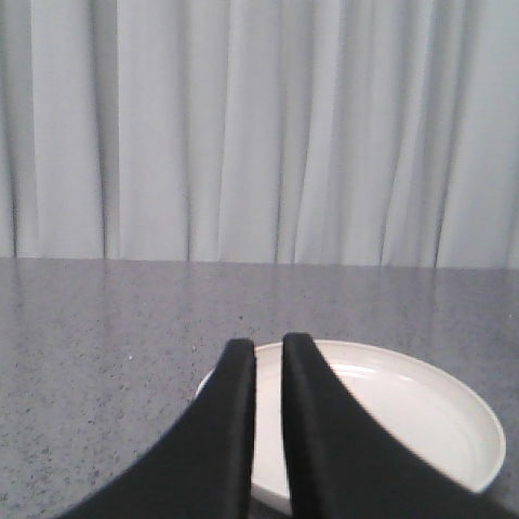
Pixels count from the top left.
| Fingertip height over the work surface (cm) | 16 |
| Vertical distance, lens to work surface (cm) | 22 |
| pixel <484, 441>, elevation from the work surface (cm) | 2 |
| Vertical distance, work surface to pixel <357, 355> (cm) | 2 |
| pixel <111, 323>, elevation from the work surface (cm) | 0 |
